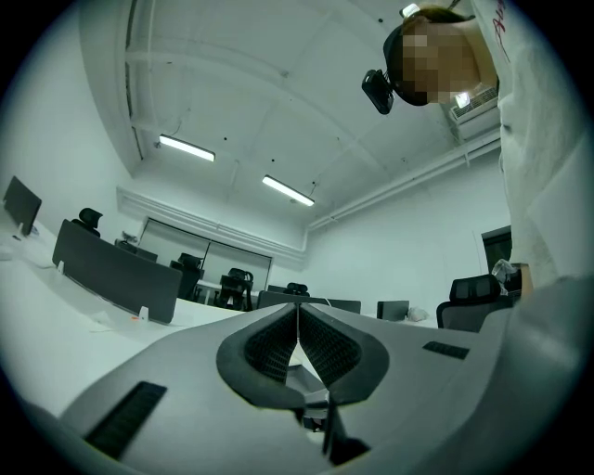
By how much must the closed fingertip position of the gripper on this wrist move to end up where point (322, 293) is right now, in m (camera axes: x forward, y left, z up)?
(3.363, -0.675, -1.449)

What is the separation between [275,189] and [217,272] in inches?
104.73

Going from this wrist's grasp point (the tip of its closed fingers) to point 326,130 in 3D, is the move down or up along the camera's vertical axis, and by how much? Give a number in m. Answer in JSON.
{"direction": "up", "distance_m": 1.894}

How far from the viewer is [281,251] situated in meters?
4.132

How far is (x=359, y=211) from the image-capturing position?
10.689ft

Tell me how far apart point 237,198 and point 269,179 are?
1.639 m

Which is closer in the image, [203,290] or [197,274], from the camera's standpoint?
[197,274]

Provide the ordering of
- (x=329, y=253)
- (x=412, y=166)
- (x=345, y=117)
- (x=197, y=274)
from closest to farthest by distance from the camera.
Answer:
(x=197, y=274) < (x=345, y=117) < (x=412, y=166) < (x=329, y=253)

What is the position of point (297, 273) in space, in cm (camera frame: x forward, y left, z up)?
(439.7, -3.8, -119.0)

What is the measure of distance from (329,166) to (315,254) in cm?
251.4

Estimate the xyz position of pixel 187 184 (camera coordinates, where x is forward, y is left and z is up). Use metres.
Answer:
(3.033, 2.880, 1.374)

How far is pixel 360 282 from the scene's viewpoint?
2.705 metres

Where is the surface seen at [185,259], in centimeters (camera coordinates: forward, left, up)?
(146.9, 138.0, -28.9)

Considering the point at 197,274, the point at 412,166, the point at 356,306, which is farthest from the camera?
the point at 412,166

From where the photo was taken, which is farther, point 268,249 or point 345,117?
point 268,249

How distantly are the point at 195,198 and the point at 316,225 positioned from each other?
342.8 centimetres

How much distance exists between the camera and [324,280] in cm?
357.4

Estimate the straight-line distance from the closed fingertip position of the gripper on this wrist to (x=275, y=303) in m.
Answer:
0.675

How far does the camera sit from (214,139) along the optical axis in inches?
93.39

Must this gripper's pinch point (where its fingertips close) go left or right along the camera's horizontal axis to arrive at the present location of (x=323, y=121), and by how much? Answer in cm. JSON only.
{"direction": "right", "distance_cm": 41.7}

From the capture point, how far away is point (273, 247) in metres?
3.783

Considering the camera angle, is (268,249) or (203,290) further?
(268,249)

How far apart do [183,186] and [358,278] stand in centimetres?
480.6

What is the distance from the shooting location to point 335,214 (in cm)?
345.1

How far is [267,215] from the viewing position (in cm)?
412.3

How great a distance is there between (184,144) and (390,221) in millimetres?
4156

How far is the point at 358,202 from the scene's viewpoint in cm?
289.9
